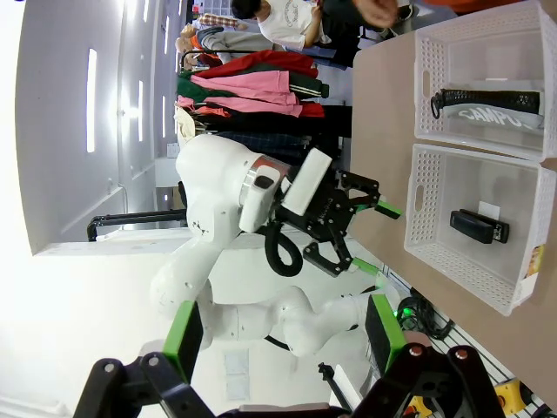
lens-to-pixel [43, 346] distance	1.79 meters.
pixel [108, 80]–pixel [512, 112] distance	3.80 meters.
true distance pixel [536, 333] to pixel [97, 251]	2.20 meters.
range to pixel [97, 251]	1.84 meters.
